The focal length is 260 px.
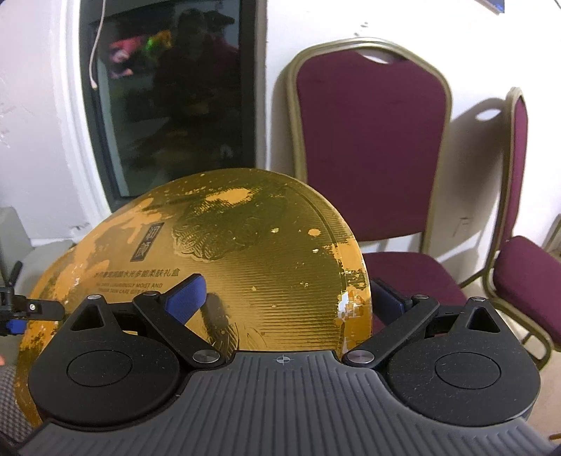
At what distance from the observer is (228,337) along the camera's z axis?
11.6cm

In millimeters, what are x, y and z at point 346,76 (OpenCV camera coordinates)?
(110, -272, 422)

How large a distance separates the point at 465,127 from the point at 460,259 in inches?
22.39

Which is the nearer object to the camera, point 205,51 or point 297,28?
point 297,28

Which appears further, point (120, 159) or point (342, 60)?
point (120, 159)

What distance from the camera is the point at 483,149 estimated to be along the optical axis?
59.3 centimetres

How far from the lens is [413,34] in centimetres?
39.8

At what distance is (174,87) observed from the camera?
0.53 m

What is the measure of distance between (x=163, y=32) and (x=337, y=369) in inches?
26.88

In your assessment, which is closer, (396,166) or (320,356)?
(320,356)

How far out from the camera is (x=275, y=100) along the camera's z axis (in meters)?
0.47

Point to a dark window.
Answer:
(168, 87)

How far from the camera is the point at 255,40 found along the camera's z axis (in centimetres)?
45.6

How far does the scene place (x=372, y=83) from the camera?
0.43 metres

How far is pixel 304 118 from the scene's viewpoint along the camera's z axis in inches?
17.78

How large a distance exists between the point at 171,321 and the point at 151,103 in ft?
2.13

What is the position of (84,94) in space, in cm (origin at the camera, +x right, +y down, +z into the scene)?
(-52.4, -33.2, 46.0)

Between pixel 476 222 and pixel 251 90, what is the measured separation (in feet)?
2.81
